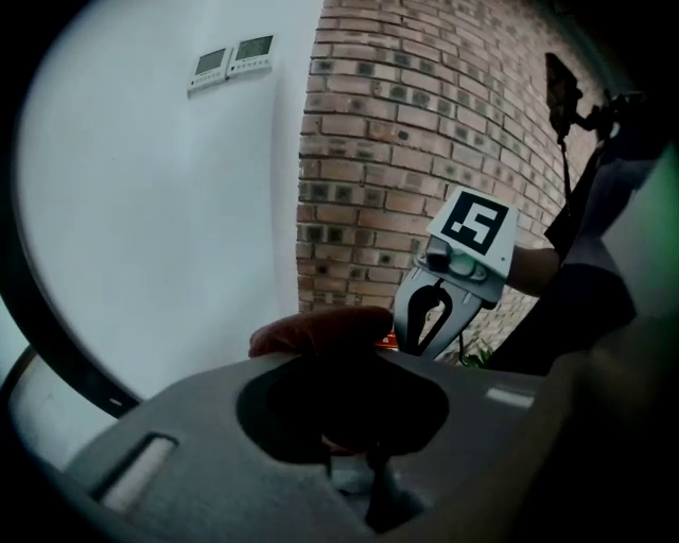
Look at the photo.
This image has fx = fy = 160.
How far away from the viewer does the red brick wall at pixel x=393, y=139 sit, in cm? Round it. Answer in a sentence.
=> In camera coordinates, the red brick wall at pixel x=393, y=139 has a depth of 34 cm.
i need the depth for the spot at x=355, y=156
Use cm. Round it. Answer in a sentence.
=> The range from the camera to the spot at x=355, y=156 is 37 cm.
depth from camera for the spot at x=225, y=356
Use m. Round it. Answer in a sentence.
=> The distance from the camera to the spot at x=225, y=356 is 0.40 m.
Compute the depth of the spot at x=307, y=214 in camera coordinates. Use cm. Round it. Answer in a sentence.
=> The distance from the camera to the spot at x=307, y=214 is 45 cm.
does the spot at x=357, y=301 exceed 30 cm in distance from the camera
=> yes
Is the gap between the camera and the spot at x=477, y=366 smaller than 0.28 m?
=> no
